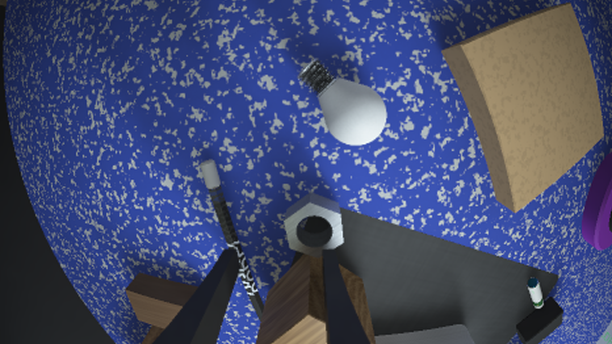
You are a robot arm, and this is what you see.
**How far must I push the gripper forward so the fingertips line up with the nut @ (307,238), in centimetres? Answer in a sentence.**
The forward distance from the fingertips along the approach axis to the nut @ (307,238) is 1.2 centimetres.

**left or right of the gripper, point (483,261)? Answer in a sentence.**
Relative to the end effector, point (483,261) falls on the right.

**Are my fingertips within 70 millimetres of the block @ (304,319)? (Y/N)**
Y

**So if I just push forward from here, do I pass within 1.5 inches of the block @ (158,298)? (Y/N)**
N

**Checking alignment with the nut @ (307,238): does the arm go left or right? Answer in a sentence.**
Relative to the end effector, the nut @ (307,238) falls on the right.

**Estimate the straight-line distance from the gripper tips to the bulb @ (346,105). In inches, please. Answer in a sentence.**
Distance from the claw tips to the bulb @ (346,105) is estimated at 2.9 inches.

